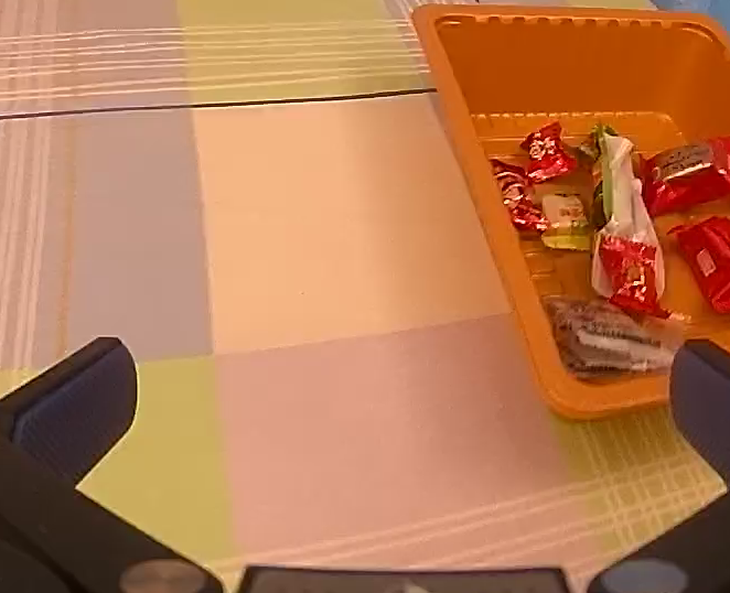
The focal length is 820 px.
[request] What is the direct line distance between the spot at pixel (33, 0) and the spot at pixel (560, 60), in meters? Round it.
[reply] 0.37 metres
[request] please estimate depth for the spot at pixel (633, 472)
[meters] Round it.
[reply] 0.36 metres
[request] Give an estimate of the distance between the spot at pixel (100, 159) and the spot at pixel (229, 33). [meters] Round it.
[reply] 0.14 metres
